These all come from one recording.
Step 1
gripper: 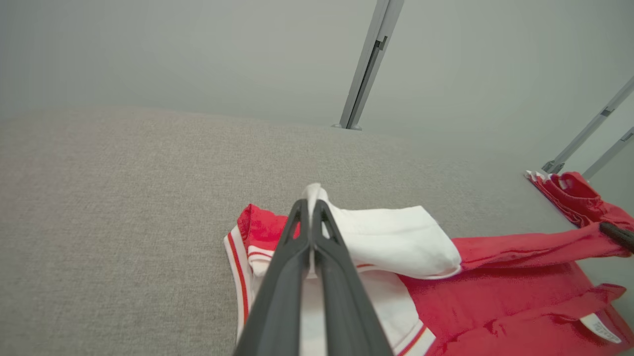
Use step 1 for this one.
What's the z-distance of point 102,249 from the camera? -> 196 millimeters
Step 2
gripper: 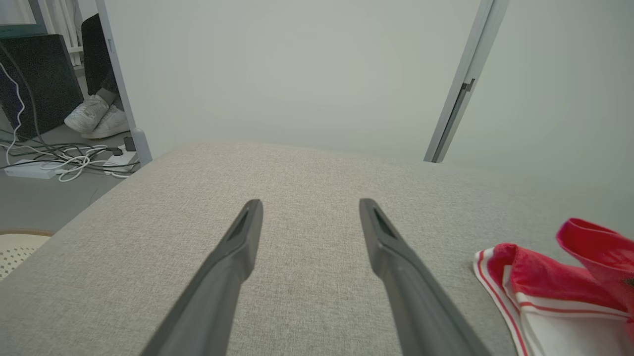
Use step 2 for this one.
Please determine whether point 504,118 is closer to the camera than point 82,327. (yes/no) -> no
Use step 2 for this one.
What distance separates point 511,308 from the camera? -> 213 millimeters
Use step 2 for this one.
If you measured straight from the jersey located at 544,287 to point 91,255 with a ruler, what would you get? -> 429 millimeters
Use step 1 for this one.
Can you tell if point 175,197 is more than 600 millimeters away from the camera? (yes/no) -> no
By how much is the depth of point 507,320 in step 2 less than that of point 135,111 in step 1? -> 181 millimeters
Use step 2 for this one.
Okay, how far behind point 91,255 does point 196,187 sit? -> 110 millimeters
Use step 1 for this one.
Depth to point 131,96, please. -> 599 millimeters
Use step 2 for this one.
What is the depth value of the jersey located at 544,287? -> 204 millimeters
